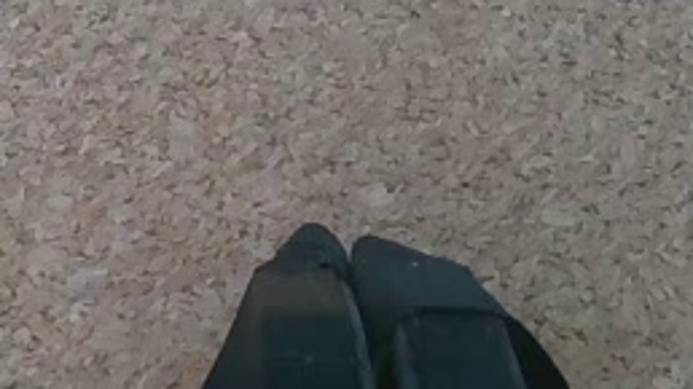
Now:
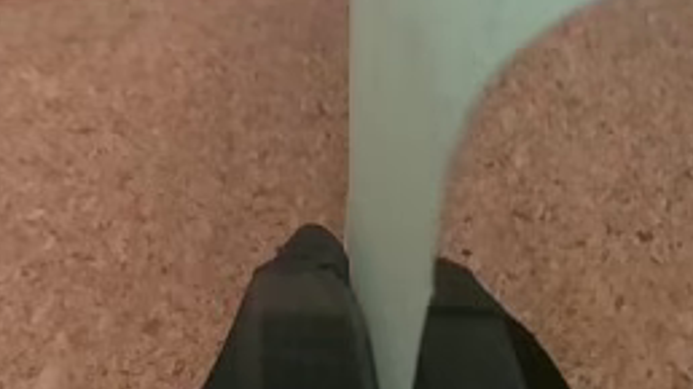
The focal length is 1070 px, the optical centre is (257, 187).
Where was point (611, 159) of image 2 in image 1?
out of view
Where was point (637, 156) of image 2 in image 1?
out of view
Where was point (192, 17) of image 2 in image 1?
out of view
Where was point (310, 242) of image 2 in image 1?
on the gripper
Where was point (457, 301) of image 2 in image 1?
on the gripper
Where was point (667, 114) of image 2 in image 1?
out of view
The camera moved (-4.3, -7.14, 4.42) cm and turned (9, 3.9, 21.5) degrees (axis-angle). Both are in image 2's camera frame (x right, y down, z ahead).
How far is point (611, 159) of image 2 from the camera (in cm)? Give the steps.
In image 1: out of view, so can't triangulate
Estimated depth ≈ 15.5 cm
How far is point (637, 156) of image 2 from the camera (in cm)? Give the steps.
In image 1: out of view, so can't triangulate
Estimated depth ≈ 15.4 cm
